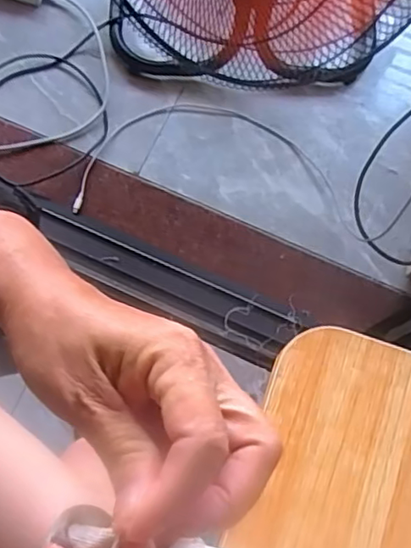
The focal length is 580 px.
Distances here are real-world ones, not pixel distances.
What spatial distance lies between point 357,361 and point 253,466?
0.167m

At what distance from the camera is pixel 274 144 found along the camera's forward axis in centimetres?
100.9

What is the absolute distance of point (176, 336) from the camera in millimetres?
221

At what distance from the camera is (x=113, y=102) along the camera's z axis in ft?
3.215

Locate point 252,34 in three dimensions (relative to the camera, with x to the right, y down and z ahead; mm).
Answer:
(69, -364, 940)

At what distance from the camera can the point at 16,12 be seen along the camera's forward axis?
1017mm

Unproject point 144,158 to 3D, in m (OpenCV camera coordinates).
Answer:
(-0.102, -0.187, 0.969)

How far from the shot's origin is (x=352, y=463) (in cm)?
33.8

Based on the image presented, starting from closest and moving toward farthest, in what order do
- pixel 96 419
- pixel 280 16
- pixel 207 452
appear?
pixel 207 452 < pixel 96 419 < pixel 280 16

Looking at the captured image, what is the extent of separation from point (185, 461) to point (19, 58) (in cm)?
95.0

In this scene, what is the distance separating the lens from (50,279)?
0.811 ft

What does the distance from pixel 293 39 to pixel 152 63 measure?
23.2 centimetres

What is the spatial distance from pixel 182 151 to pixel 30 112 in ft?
0.858

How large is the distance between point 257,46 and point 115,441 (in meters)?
0.852

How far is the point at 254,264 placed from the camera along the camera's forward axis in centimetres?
95.6

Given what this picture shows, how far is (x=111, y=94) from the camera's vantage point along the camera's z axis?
0.982m

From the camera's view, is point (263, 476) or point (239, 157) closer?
point (263, 476)

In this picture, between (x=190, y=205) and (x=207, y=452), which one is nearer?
(x=207, y=452)

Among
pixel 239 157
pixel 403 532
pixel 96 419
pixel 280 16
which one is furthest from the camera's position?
pixel 239 157

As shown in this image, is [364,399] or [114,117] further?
[114,117]

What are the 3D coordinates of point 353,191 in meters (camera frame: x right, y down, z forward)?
(0.237, -0.131, 0.988)

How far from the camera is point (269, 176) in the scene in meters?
0.989

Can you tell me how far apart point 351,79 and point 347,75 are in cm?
1.4
